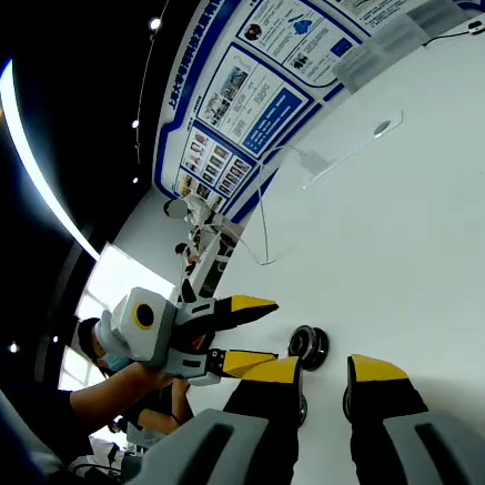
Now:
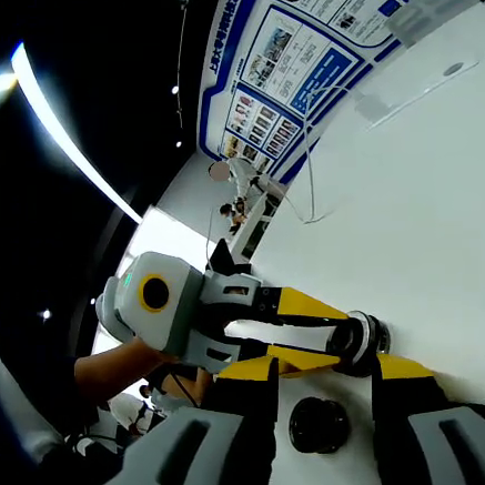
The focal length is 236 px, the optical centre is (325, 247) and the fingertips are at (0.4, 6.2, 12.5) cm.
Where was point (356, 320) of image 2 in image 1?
[305, 331]
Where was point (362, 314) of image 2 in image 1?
[309, 328]
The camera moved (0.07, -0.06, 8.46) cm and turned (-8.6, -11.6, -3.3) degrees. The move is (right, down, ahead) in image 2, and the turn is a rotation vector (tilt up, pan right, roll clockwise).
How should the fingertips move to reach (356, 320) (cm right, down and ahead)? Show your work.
Same point in image 1: (305, 331)
Lens distortion: too large to triangulate
Estimated depth ~ 13.7 cm
Right of the camera ~ 1.9 cm
Down from the camera ~ 4.4 cm
From the fingertips = (right, down, depth) - fingertips = (1.9, 4.4, 13.7) - (0.4, 6.2, 12.5) = (1.5, -1.8, 1.2) cm
Would closing now pinch that exact spot? maybe
